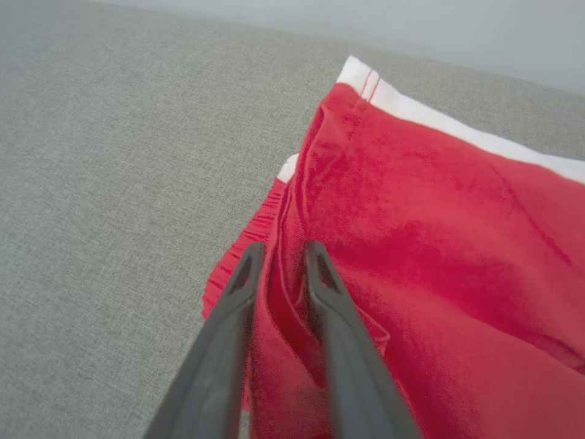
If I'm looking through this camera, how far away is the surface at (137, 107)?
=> approximately 231 mm
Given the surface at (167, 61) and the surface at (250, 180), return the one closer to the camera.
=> the surface at (250, 180)
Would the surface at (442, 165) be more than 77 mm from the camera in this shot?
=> yep
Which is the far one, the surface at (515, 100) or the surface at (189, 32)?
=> the surface at (189, 32)
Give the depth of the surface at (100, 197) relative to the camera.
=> approximately 192 mm
